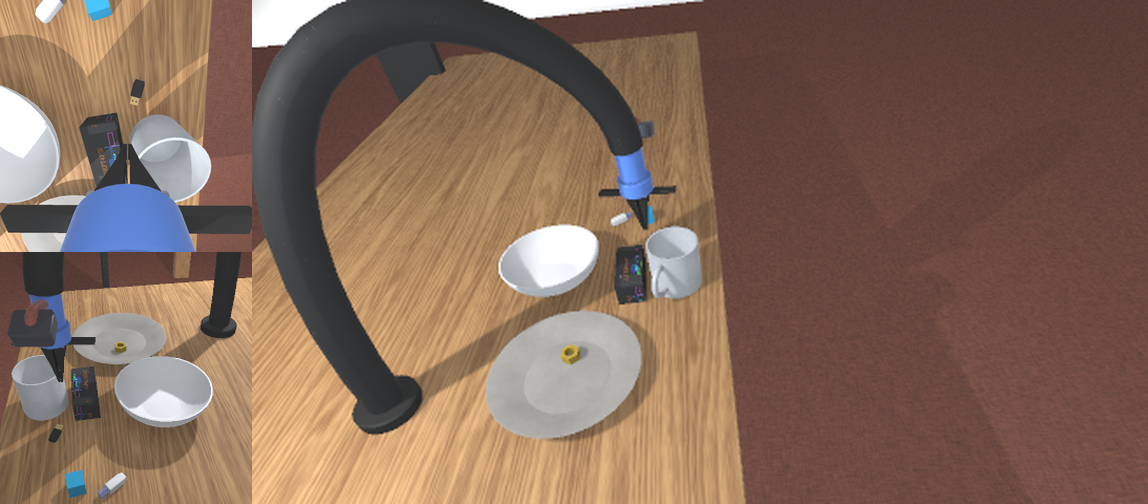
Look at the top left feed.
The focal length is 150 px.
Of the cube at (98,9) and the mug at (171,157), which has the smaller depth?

the cube

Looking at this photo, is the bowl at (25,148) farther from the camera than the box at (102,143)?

yep

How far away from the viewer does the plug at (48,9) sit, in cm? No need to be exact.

18 cm

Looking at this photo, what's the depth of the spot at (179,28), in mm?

196 mm

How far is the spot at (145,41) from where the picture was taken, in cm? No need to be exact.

20 cm

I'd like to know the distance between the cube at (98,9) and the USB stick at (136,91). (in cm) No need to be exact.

11 cm

